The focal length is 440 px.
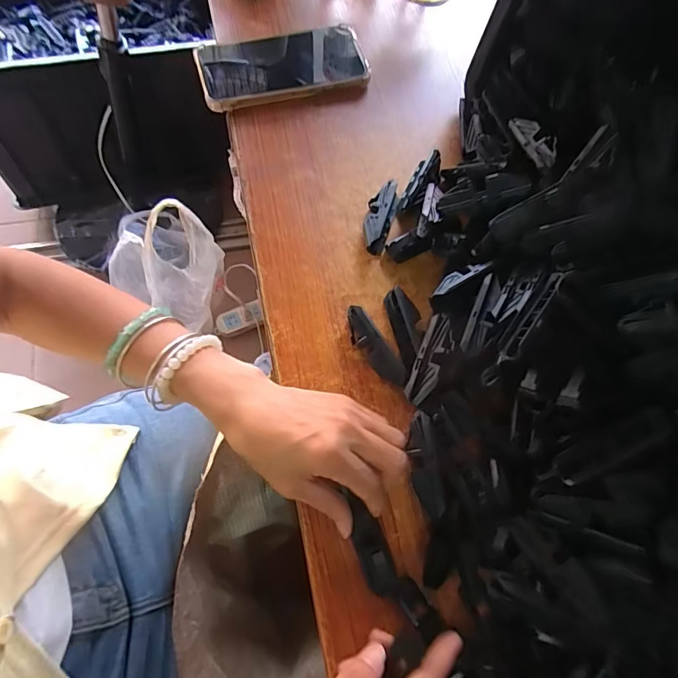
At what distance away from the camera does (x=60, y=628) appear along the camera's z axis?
28.1cm

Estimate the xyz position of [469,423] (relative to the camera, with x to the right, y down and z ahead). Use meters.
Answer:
(0.097, 0.063, 0.328)

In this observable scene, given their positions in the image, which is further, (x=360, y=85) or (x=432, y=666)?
(x=360, y=85)

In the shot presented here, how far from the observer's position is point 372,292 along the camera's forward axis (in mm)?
377

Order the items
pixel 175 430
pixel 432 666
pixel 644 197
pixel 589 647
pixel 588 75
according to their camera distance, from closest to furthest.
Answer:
1. pixel 432 666
2. pixel 589 647
3. pixel 644 197
4. pixel 588 75
5. pixel 175 430

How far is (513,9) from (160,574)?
22.28 inches

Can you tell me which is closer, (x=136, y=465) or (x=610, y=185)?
(x=610, y=185)

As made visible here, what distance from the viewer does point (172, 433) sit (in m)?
0.424

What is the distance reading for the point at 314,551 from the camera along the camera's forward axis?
30.5cm

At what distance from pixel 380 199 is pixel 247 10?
1.001ft

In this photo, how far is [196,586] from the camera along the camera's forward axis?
1.295ft

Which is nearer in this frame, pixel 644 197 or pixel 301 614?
pixel 644 197

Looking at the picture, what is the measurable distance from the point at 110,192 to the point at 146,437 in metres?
0.817

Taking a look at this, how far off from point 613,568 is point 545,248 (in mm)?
219

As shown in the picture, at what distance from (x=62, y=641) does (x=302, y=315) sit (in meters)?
0.271

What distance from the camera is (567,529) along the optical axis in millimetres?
287

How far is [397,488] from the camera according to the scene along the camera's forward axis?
0.318 m

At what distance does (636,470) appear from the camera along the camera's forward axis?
276 mm

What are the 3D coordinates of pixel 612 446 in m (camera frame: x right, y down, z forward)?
(0.177, 0.070, 0.285)

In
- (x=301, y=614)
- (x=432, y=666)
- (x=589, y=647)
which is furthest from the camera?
(x=301, y=614)

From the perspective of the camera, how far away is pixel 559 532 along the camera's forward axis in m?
0.288

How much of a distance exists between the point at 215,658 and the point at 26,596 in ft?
0.560

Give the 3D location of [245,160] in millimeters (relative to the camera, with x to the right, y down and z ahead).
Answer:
(-88, -170, 417)
